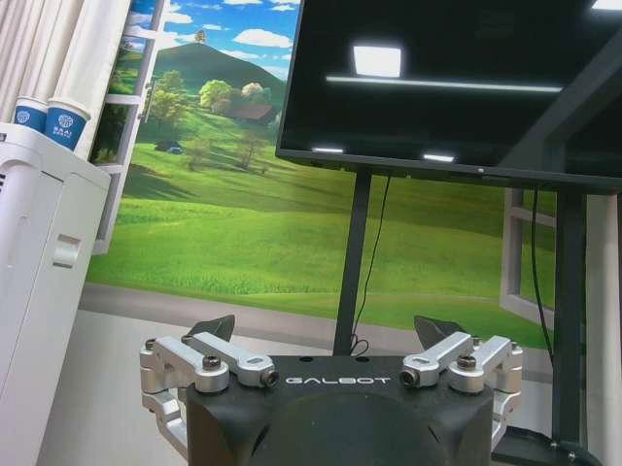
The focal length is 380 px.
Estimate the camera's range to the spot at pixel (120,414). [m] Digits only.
1.079
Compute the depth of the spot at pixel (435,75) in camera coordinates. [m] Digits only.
0.908
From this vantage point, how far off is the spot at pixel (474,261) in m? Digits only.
1.064
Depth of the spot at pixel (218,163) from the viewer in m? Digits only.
1.202
